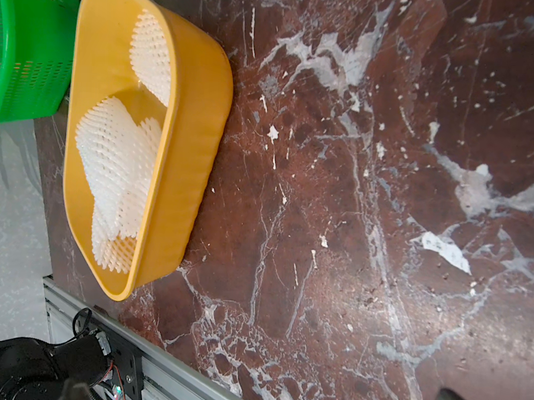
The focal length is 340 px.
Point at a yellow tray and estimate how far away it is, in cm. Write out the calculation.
Location: (193, 117)
Edges: (132, 291), (159, 6)
Apparent span = sqrt((159 - 132)**2 + (291 - 6)**2) = 286 px
Real span ~ 20.7 cm
Distance from the camera = focal length * real span / apparent span = 340 * 20.7 / 286 = 24.6 cm
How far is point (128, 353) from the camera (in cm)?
44.5
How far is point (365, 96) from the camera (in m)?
0.199
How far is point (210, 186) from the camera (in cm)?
30.6
